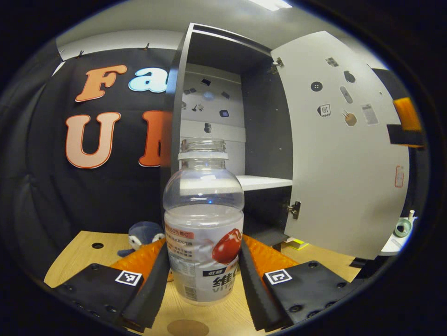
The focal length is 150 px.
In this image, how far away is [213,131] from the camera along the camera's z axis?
59.5cm

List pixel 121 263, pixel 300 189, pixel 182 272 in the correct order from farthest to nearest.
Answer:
pixel 300 189 → pixel 182 272 → pixel 121 263

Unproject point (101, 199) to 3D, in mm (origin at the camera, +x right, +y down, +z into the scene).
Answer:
(-572, 170, 519)

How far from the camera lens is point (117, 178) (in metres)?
0.555

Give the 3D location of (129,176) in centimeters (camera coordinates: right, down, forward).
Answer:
(-42.9, 4.2, 58.2)

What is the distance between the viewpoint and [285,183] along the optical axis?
397 mm

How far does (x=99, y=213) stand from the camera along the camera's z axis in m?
0.510

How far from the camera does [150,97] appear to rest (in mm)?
638

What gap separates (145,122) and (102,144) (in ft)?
0.796

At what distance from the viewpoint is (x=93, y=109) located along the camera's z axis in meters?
0.482

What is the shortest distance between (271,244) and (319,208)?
182mm

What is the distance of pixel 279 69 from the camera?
424mm

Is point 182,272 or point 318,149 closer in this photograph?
point 182,272

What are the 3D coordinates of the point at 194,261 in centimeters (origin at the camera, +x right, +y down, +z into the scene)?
(-1.8, 7.5, 8.5)

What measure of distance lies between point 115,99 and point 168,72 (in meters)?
0.379

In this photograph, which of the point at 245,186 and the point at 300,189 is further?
the point at 300,189

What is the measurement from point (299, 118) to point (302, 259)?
0.564 metres

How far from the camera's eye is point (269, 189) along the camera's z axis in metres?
0.515

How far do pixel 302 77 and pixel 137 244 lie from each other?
0.717m

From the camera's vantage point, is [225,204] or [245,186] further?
[245,186]

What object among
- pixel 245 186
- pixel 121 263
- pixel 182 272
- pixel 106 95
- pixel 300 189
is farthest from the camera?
pixel 106 95

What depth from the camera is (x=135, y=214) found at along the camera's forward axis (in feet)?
1.962

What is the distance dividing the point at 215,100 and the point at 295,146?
421 mm
